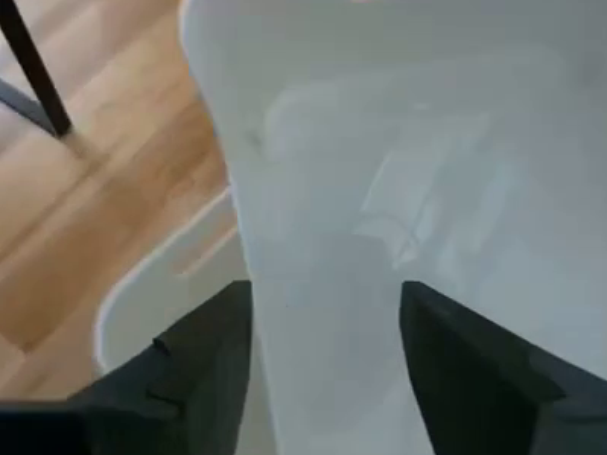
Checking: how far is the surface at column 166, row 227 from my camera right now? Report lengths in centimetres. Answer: 25.8
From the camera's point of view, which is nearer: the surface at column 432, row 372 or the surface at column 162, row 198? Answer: surface at column 432, row 372
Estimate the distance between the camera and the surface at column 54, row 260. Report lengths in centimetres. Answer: 24.3
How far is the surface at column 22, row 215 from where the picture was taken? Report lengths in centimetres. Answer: 25.2
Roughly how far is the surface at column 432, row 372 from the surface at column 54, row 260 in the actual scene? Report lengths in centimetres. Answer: 21.4
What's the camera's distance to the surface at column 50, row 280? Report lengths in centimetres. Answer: 23.9
